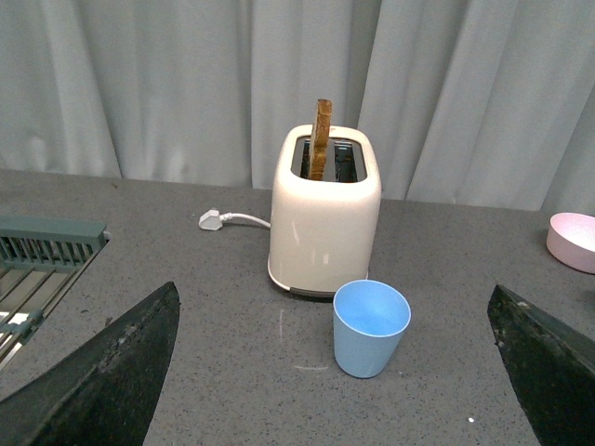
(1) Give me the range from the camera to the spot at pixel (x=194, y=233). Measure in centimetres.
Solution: Approx. 60.9 cm
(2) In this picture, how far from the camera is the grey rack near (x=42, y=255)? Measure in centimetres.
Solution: Approx. 61.3 cm
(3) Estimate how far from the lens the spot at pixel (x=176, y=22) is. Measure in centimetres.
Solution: Approx. 59.4 cm
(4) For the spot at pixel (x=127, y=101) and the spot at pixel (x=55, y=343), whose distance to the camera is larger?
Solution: The spot at pixel (x=127, y=101)
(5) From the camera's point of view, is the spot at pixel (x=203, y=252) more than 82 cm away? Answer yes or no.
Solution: No
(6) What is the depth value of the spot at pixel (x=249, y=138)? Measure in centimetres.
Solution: Approx. 70.6 cm
